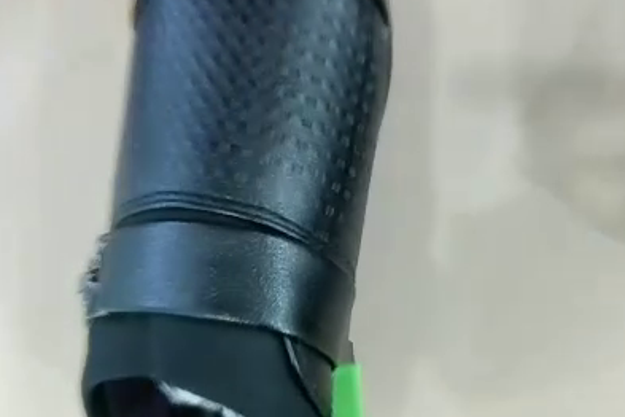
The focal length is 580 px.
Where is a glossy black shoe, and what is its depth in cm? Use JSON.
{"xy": [220, 303], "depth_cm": 11.5}
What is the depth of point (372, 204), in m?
0.258
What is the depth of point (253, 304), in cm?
11.7
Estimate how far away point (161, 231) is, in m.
0.120
